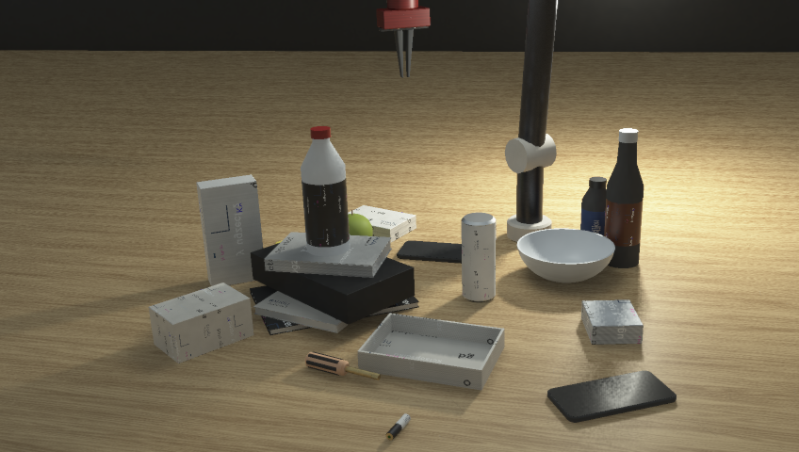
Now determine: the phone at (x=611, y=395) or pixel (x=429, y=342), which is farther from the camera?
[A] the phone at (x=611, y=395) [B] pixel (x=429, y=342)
[B] pixel (x=429, y=342)

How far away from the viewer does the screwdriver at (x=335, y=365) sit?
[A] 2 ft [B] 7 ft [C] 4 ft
[C] 4 ft

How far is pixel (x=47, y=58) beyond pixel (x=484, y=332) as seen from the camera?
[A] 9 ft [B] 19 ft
[A] 9 ft

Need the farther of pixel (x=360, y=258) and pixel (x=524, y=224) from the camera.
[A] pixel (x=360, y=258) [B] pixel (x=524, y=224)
[B] pixel (x=524, y=224)

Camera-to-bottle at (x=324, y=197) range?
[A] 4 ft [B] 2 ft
[A] 4 ft

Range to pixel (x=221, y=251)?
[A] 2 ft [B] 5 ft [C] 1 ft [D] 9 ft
[B] 5 ft

